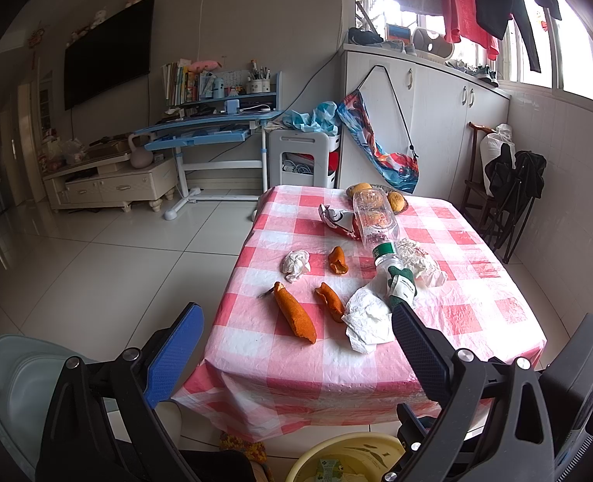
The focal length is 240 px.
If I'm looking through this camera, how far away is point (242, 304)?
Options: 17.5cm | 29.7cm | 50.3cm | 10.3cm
29.7cm
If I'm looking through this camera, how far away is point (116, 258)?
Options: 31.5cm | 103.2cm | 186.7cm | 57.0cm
103.2cm
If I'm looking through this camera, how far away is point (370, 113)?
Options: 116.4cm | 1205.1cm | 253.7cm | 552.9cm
116.4cm
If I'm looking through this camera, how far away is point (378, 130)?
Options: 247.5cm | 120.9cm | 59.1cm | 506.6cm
120.9cm
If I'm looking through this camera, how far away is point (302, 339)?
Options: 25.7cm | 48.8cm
25.7cm
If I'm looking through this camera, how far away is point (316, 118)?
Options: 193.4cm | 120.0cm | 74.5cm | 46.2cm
120.0cm
